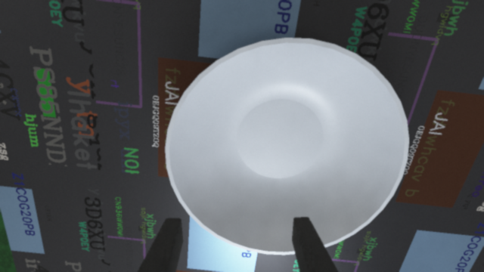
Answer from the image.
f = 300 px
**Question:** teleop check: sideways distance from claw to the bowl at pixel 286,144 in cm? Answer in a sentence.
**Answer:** It comes to 4.2 centimeters to the right.

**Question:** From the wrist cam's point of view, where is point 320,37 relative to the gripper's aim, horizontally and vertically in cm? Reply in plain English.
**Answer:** Needs 6.3 centimeters to the right and 8.8 centimeters up to point at point 320,37.

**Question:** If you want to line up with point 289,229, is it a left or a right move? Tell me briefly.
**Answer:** Should be right.

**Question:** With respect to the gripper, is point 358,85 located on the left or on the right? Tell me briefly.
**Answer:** Right, I think.

